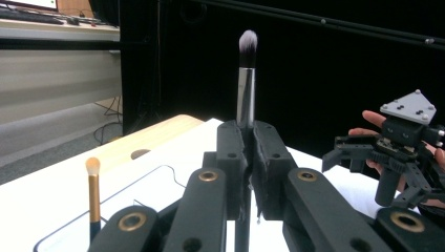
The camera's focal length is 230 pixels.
(1) What's farther from the viewpoint: the makeup brush at (245, 83) or the spot at (37, 126)?
Solution: the spot at (37, 126)
(2) What's farther from the viewpoint: the spot at (316, 42) or the spot at (197, 188)?
Solution: the spot at (316, 42)
(3) What's farther from the viewpoint: the spot at (235, 191) or the spot at (430, 160)?
Solution: the spot at (430, 160)
(4) What's farther from the viewpoint: the spot at (371, 50) or the spot at (169, 172)?
Solution: the spot at (371, 50)
(5) How far off is the spot at (169, 172) from the makeup brush at (245, 83)?
Solution: about 32.8 centimeters
